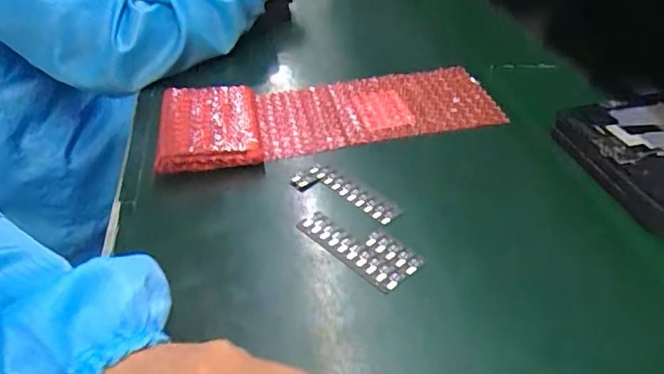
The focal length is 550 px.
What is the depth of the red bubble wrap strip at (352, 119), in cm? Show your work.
Endpoints: (157, 132), (500, 106)
Real size ≈ 35.4 cm
Apparent size = sqrt((500 - 157)^2 + (132 - 106)^2) = 344 px
Distance = focal length * real size / apparent size = 550 * 35.4 / 344 = 56.6 cm
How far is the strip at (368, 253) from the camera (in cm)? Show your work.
Endpoints: (315, 212), (405, 278)
Real size ≈ 8.6 cm
Apparent size = sqrt((405 - 315)^2 + (278 - 212)^2) = 112 px
Distance = focal length * real size / apparent size = 550 * 8.6 / 112 = 42.2 cm
